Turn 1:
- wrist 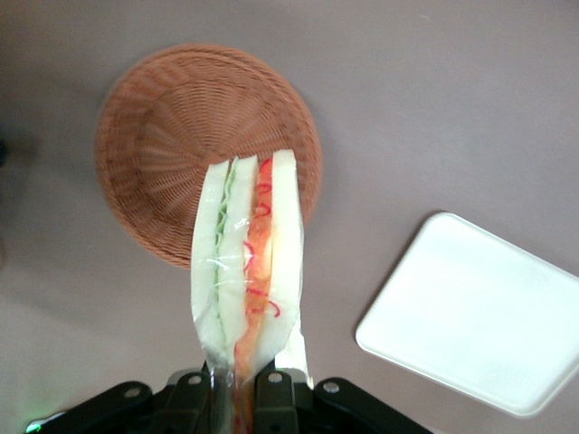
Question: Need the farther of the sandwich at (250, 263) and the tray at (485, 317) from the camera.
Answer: tray

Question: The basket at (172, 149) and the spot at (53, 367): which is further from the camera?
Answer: spot at (53, 367)

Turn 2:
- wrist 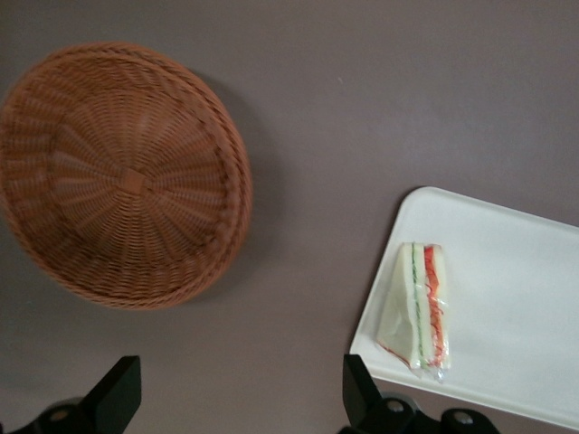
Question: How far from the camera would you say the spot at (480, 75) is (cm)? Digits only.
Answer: 39.2

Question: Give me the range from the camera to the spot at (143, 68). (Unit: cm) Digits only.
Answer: 35.5

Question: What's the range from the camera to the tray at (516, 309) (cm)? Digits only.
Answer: 45.2

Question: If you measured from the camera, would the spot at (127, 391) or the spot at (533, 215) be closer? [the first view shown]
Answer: spot at (127, 391)

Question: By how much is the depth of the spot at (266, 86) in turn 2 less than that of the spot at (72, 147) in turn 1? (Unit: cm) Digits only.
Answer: 9.6

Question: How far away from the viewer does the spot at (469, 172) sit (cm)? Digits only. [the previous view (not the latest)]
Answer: 50.6

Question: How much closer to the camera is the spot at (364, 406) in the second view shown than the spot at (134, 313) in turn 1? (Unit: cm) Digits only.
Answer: 47.2

